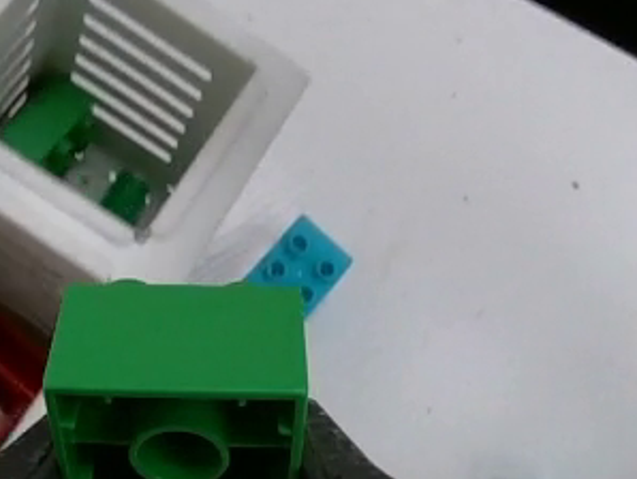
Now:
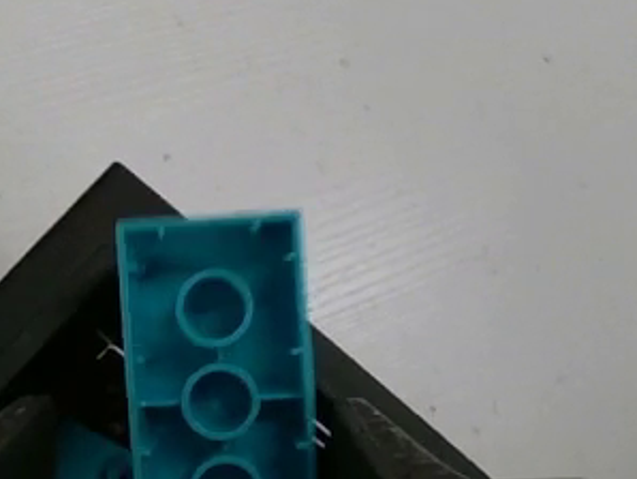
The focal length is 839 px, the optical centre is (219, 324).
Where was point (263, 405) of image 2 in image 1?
moved
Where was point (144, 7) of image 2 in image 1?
out of view
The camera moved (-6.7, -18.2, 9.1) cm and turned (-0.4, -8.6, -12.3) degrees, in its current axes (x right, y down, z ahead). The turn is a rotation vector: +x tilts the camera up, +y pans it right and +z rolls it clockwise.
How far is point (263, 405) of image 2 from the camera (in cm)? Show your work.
Same point in image 1: it moved, so can't triangulate
Depth ≈ 14.5 cm
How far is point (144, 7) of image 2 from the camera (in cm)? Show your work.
Same point in image 1: out of view, so can't triangulate
Depth ≈ 33.3 cm
